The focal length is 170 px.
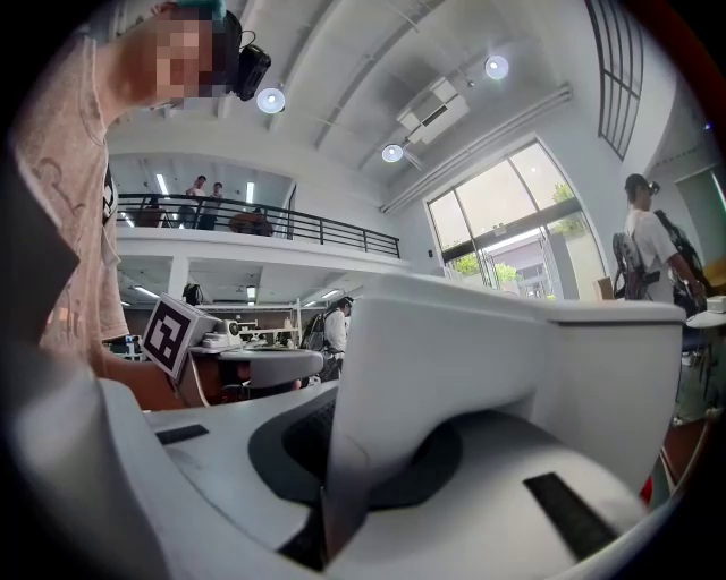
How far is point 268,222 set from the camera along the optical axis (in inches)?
108.20

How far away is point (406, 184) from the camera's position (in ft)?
12.117

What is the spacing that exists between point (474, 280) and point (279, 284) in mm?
4185

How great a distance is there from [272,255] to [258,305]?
9.719 ft

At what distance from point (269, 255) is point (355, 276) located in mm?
1894

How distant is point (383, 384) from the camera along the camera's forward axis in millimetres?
55

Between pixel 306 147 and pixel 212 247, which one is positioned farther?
pixel 306 147

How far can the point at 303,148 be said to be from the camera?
3045 millimetres

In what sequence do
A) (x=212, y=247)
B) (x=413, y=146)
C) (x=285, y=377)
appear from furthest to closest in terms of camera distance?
(x=413, y=146) > (x=212, y=247) > (x=285, y=377)

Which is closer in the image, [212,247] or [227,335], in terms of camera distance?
[227,335]

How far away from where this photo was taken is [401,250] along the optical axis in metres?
4.190

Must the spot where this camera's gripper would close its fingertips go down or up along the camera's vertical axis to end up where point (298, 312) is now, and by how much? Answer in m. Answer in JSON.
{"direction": "down", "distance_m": 0.314}

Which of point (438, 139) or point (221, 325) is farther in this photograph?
point (438, 139)

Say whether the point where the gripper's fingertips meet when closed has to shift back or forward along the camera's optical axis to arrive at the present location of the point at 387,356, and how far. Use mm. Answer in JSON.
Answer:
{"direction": "back", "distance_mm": 50}

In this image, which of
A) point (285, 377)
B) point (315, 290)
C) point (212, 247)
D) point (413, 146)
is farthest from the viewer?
point (315, 290)

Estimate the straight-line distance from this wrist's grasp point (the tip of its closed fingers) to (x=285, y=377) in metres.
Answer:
0.067

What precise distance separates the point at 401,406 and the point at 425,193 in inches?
173.27

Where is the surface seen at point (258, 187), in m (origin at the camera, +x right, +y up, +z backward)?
(-2.507, 2.424, -3.349)

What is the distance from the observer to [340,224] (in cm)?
336.9

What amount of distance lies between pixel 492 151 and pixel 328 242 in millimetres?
3726

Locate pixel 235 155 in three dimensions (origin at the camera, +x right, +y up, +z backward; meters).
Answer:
(-2.527, 2.638, -2.384)

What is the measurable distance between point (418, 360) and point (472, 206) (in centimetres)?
400.5

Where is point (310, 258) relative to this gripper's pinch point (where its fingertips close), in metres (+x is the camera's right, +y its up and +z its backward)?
(-0.917, 0.577, -2.774)

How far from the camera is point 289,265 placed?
109.38 inches

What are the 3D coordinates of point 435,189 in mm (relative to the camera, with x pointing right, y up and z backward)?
(1600, 2218, -3342)

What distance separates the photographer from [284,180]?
10.852ft

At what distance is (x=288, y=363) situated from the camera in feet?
0.437
